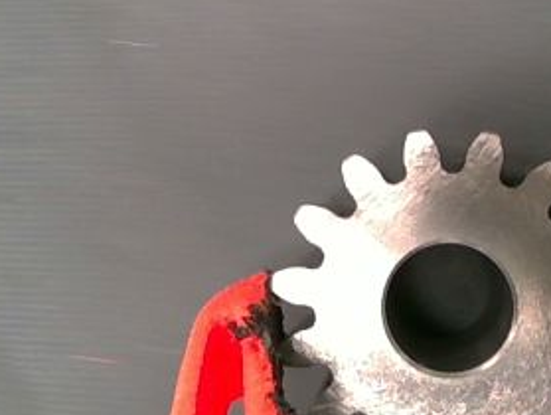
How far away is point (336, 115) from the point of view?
0.115 metres

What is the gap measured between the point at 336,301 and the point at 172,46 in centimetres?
5.3

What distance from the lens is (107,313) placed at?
0.402 ft

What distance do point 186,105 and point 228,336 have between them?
4.7 centimetres

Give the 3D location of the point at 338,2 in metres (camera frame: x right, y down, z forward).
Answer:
(0.010, -0.031, 0.115)

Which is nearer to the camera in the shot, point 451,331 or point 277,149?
point 451,331

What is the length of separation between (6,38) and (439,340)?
8.2cm

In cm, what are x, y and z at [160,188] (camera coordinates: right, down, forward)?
(-1.7, -0.3, 12.1)

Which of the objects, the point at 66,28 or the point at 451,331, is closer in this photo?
the point at 451,331

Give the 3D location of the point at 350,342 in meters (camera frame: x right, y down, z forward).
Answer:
(0.008, 0.015, 0.086)

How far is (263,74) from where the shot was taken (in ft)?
0.385

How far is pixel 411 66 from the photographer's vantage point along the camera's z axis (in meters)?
0.113

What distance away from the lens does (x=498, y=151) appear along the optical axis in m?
0.089

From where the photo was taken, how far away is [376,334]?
0.086 meters

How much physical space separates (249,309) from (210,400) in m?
0.011

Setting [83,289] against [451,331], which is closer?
[451,331]

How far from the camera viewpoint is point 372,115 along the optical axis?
0.114m

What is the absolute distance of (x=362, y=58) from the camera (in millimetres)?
115

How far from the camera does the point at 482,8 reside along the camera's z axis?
0.364 ft

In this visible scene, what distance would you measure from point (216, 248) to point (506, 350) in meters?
0.050
